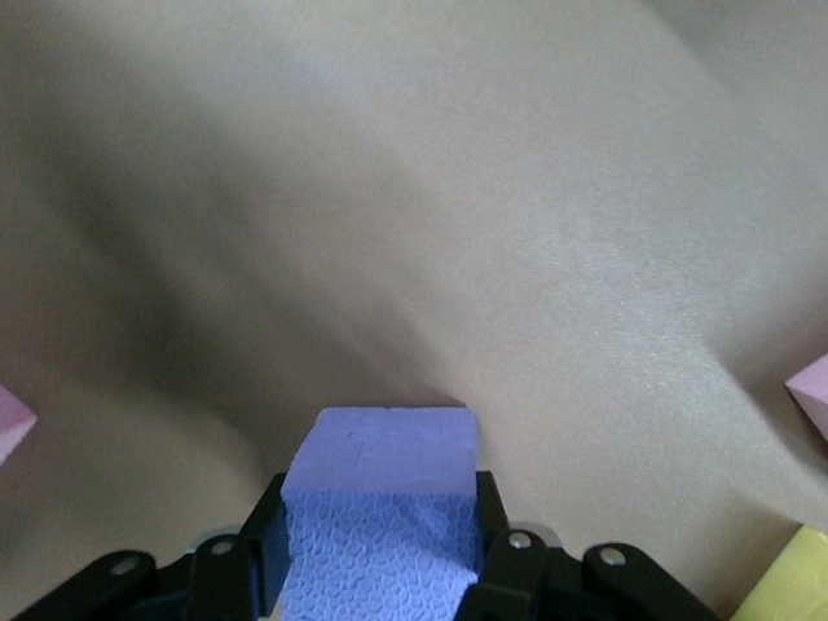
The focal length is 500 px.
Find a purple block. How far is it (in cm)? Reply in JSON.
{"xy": [360, 449], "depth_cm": 15.5}
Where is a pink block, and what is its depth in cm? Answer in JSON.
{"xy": [18, 419], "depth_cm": 19.4}
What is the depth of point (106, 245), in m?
0.188
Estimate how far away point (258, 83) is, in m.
0.176
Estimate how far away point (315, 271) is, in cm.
18.7
